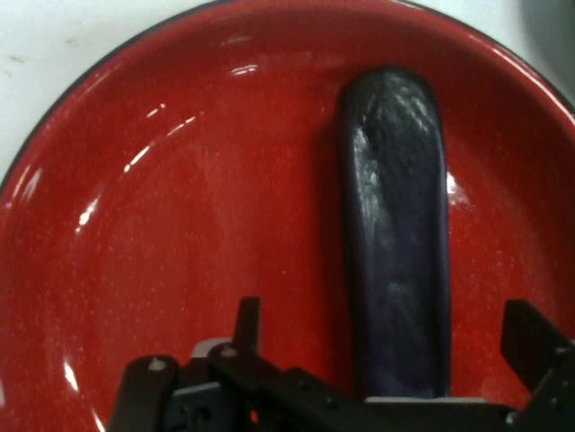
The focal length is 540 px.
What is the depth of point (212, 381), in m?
0.12
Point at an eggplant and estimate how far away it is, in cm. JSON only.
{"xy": [395, 244], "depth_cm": 19.4}
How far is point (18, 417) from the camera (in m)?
0.20
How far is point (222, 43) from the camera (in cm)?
21.9
